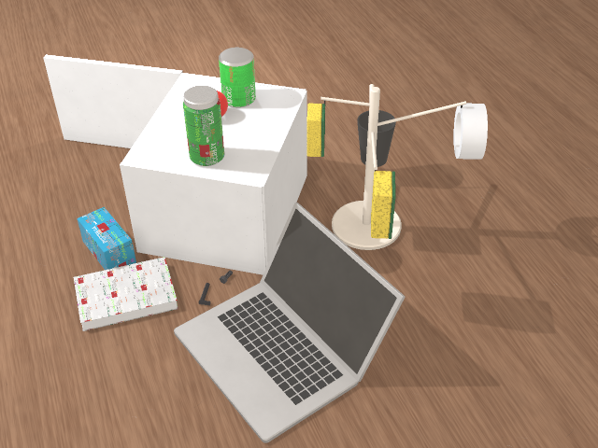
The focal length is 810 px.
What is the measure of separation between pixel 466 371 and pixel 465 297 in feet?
0.623

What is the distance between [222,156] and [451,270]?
54.5cm

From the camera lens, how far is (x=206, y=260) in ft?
5.691

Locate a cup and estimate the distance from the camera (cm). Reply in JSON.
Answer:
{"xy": [381, 138], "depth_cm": 182.7}

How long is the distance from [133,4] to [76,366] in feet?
4.806

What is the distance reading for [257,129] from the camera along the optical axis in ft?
5.558

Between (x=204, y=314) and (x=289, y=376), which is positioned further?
(x=204, y=314)

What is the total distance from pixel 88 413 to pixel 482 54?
60.81 inches

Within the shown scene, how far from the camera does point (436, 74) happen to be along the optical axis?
2297 mm

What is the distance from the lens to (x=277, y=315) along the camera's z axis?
1619mm

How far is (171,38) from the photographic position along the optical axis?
96.71 inches

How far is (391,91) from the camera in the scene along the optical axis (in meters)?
2.236

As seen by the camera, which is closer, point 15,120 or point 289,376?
point 289,376

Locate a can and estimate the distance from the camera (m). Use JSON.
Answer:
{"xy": [237, 77], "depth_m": 1.696}

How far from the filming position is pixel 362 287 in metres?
1.489

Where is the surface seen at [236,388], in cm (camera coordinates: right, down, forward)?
(-11.5, 30.4, 148.9)

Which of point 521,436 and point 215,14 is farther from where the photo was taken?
point 215,14

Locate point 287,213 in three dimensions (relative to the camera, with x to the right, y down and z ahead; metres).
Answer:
(-0.026, -0.024, 1.810)

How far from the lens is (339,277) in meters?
1.529
